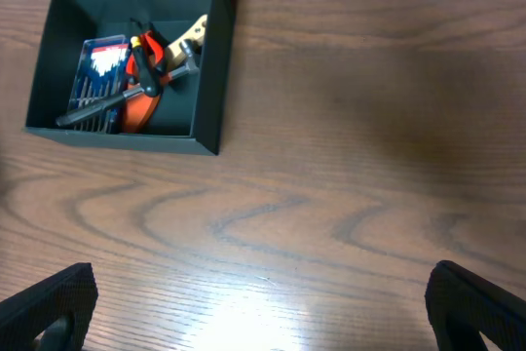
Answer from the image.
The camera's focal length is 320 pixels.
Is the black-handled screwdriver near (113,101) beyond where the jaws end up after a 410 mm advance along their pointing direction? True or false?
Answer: false
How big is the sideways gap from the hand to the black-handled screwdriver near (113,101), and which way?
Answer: left: 150 mm
